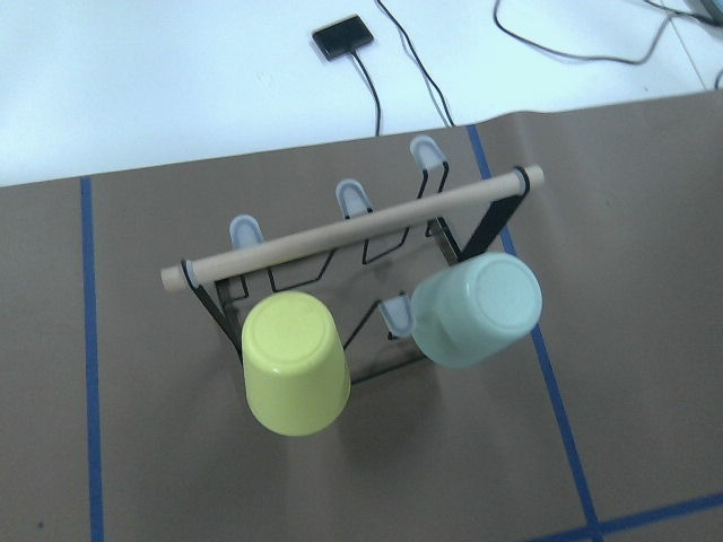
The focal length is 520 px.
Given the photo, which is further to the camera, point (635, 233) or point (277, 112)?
point (277, 112)

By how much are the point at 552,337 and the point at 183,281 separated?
346 mm

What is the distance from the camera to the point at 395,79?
0.71 meters

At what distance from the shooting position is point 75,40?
696mm

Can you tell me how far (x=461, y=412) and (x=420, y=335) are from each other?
0.12 m

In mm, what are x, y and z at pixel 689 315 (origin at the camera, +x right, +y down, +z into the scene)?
(322, 41, 512)

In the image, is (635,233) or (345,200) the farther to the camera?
(635,233)

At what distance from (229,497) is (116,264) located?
235 millimetres

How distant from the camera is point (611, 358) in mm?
493

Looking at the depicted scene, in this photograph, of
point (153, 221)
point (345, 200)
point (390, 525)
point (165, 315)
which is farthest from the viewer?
point (153, 221)

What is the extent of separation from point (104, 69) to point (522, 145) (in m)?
0.54

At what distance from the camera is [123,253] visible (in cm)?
49.6

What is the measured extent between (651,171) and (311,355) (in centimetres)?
45.3

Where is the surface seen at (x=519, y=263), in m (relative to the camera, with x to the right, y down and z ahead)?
(0.105, -0.006, 0.348)

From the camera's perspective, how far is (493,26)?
754mm

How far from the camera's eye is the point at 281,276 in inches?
19.59

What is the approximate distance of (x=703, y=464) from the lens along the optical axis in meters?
0.47

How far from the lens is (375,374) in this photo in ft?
1.54

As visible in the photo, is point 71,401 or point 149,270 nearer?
point 71,401

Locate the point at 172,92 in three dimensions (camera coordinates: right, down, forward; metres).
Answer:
(-0.245, -0.235, 0.679)

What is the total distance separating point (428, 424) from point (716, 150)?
1.456ft

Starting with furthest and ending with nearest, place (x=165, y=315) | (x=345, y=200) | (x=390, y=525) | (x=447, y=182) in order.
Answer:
1. (x=447, y=182)
2. (x=165, y=315)
3. (x=390, y=525)
4. (x=345, y=200)

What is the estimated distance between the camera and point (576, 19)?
2.525 feet
